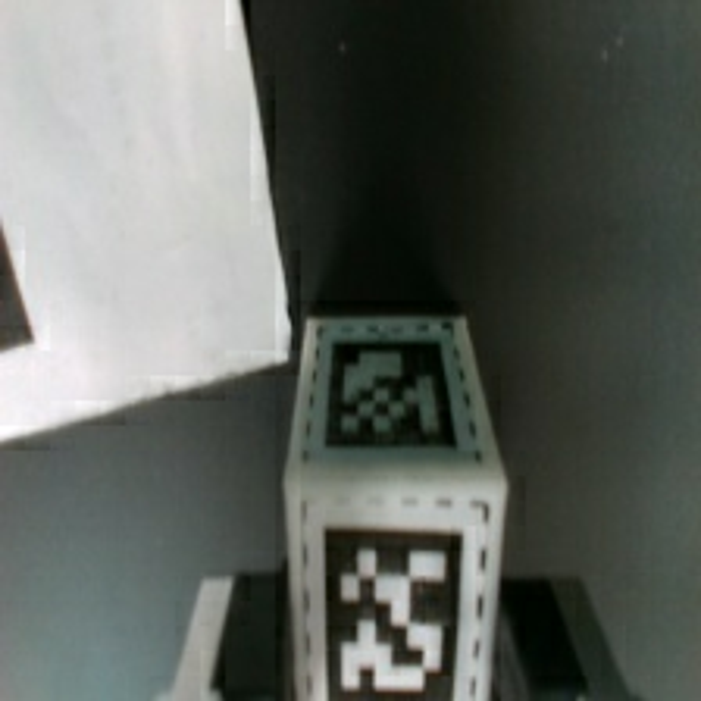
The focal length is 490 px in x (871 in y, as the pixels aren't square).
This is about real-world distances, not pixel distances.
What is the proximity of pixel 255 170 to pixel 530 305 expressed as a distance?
0.055 meters

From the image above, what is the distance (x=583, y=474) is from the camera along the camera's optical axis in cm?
10.6

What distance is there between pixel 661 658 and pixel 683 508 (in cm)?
2.5

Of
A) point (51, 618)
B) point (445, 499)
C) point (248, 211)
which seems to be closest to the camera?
point (445, 499)

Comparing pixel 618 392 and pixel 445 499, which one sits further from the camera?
pixel 618 392

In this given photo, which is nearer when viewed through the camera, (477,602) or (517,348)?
(477,602)

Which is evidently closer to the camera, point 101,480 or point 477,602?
point 477,602

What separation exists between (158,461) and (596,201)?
0.303ft

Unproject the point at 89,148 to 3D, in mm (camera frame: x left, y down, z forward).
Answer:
(48, -20, 89)

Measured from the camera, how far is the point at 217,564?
11.2 centimetres

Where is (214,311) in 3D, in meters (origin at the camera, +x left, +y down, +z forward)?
(0.028, -0.004, 0.097)

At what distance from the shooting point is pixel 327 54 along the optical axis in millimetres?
86

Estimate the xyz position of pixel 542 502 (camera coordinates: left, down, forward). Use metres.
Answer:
(-0.041, 0.019, 0.108)

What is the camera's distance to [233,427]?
0.103 m

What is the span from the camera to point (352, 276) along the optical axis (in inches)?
3.76

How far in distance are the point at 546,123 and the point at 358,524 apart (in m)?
0.053

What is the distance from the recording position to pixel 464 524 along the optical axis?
0.071m

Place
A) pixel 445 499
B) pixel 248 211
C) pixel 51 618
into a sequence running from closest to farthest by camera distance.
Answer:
pixel 445 499
pixel 248 211
pixel 51 618

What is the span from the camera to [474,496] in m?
0.070

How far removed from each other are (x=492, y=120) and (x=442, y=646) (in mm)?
51

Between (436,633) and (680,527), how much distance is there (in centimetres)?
6.8

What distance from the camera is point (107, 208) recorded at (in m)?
0.092

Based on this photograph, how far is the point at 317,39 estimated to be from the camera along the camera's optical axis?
0.279 ft
